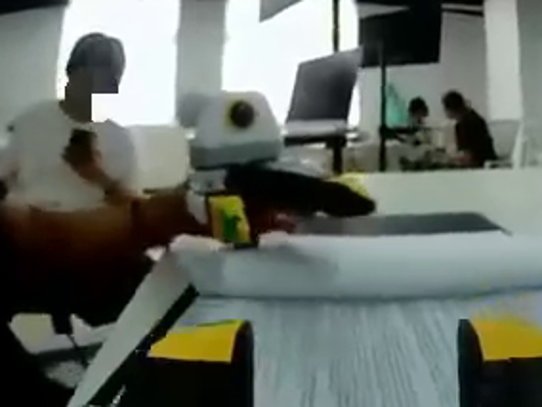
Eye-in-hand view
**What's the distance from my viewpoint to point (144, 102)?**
Somewhere near 4.645 m.

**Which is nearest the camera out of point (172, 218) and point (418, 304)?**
Going with point (418, 304).

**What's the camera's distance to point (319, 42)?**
Estimated at 4.517 m.

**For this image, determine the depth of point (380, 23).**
I'd estimate 2.112 m.

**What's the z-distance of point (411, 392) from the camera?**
About 0.177 m.

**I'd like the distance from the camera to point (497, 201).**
The depth is 0.606 m.

